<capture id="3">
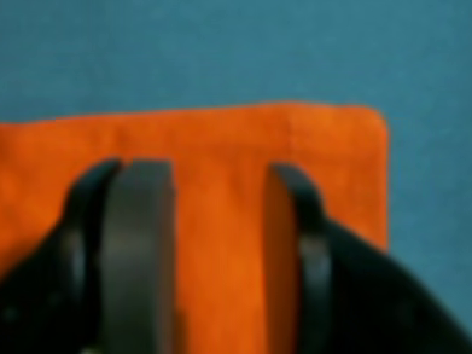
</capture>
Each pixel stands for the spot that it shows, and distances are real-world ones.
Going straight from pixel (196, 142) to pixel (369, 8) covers 5.4 cm.
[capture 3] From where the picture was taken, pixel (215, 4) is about 17.5 cm away.
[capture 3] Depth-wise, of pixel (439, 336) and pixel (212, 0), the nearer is pixel (439, 336).
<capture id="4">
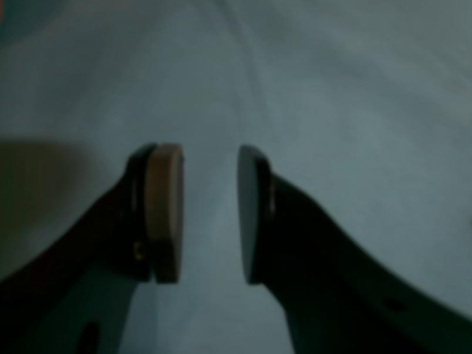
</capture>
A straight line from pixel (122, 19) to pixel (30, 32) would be 4.6 cm long.
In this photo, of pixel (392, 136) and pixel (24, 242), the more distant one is pixel (392, 136).
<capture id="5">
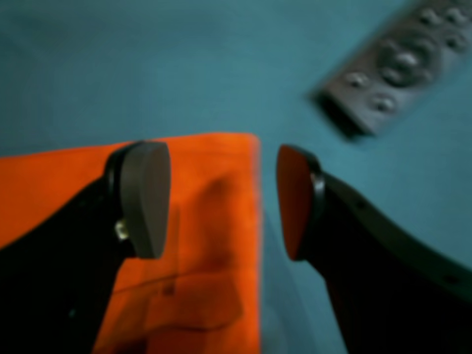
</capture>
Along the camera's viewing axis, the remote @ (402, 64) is 15.0 cm out.
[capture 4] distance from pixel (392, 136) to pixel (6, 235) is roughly 22.4 cm
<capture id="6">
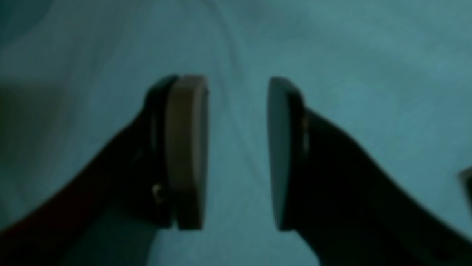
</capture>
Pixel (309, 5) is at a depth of 22.0 cm.
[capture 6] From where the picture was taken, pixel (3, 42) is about 18.5 cm away.
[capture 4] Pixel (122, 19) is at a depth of 16.8 cm.
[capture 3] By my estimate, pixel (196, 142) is 16.6 cm from the camera.
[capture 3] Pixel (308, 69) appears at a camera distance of 16.9 cm.
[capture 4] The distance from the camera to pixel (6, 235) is 14.6 cm.
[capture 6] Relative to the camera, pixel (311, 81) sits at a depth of 21.8 cm.
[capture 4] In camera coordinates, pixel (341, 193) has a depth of 19.7 cm.
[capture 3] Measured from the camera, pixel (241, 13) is 17.3 cm away.
